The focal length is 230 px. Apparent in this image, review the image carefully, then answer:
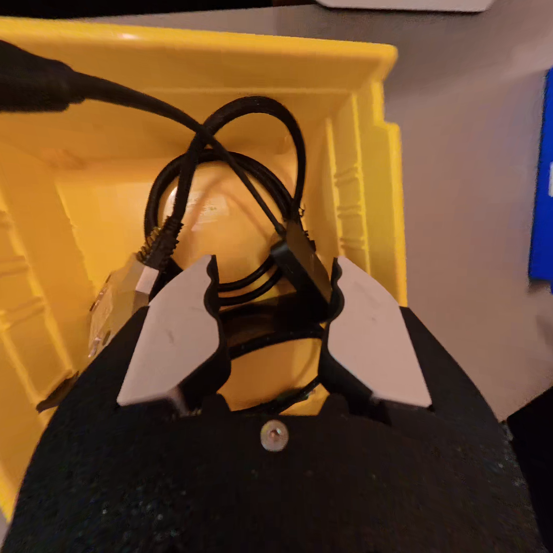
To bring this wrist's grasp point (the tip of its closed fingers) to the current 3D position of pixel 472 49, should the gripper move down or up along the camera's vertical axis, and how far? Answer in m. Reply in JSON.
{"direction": "up", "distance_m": 0.232}

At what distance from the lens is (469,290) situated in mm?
312

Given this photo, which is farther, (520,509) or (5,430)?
(5,430)

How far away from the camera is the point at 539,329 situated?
0.38m

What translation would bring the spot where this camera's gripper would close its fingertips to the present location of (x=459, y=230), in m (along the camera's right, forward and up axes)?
(0.227, 0.145, 0.046)

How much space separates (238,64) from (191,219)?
0.12 meters

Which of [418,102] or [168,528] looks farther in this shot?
[418,102]

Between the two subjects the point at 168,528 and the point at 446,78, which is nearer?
the point at 168,528

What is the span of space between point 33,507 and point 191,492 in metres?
0.03

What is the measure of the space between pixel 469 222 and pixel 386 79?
0.633 feet

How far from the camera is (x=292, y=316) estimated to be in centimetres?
17.0

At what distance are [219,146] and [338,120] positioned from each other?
0.08 meters

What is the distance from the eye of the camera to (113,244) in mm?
177

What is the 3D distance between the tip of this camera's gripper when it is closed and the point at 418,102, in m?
0.24

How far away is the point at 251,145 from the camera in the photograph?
188 mm

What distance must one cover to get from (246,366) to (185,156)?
7.29 inches

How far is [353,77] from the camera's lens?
12.4cm

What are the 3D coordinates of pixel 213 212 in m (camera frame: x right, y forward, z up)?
(-0.054, 0.198, 0.055)

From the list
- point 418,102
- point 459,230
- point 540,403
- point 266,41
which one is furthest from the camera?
point 540,403

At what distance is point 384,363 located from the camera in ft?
0.22

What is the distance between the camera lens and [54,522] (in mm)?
40

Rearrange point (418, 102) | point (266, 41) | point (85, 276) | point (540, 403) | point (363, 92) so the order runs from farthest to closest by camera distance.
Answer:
1. point (540, 403)
2. point (418, 102)
3. point (85, 276)
4. point (363, 92)
5. point (266, 41)

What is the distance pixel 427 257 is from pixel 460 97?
17.7 cm

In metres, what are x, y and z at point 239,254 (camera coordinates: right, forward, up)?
(-0.034, 0.211, 0.020)

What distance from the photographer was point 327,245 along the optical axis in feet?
0.64

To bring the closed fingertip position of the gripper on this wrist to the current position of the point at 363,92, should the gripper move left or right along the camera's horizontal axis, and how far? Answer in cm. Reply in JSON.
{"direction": "right", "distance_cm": 5.0}

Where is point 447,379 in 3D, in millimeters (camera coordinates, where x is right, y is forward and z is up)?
(47, 64, -28)
